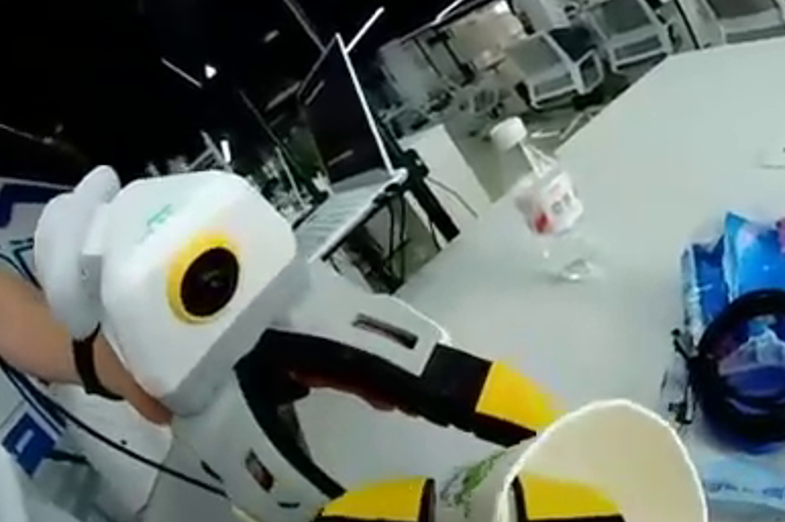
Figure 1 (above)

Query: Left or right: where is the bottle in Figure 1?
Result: right
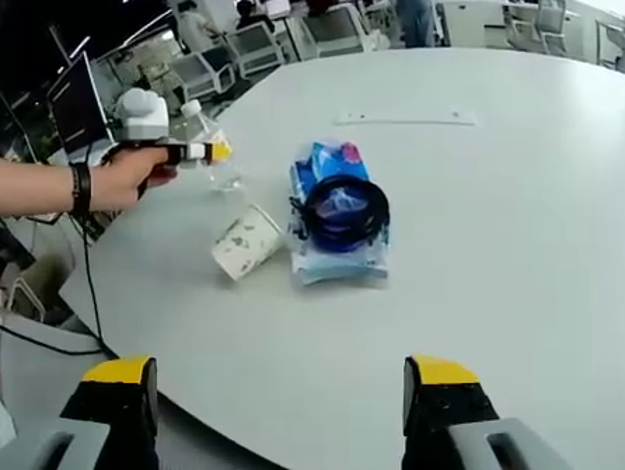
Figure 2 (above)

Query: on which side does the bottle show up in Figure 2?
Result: left
